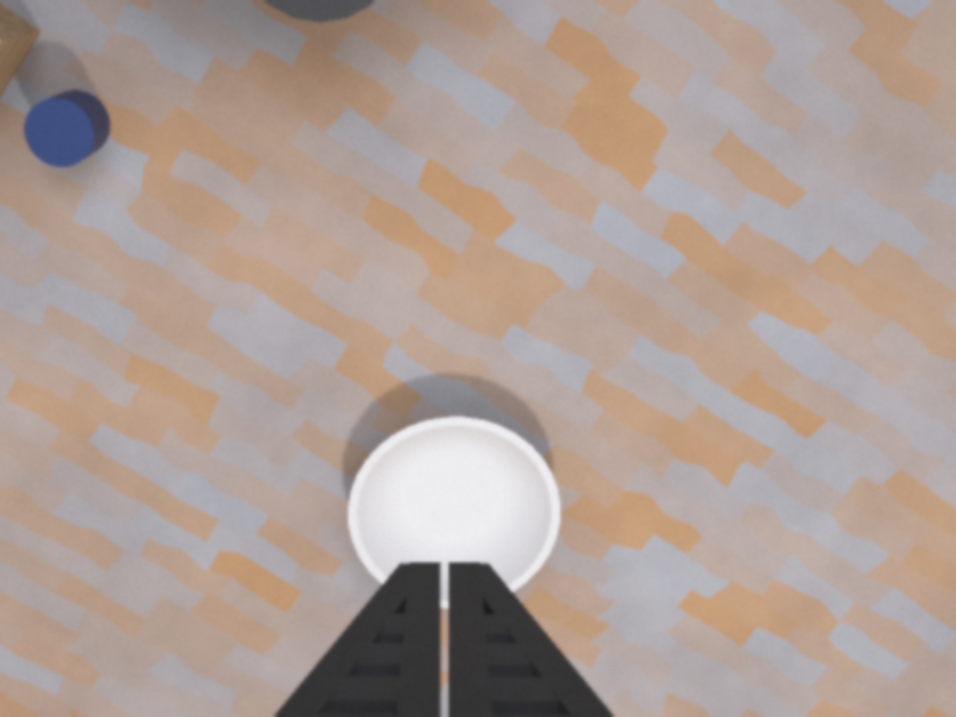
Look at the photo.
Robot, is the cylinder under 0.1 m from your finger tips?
No.
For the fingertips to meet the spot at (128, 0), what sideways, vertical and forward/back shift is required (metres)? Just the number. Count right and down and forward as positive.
[-0.105, -0.049, 0.301]
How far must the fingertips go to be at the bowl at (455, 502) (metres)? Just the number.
0.329
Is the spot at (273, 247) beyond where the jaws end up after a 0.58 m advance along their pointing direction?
No.
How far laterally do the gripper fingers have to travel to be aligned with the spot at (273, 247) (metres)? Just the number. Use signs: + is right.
-0.060
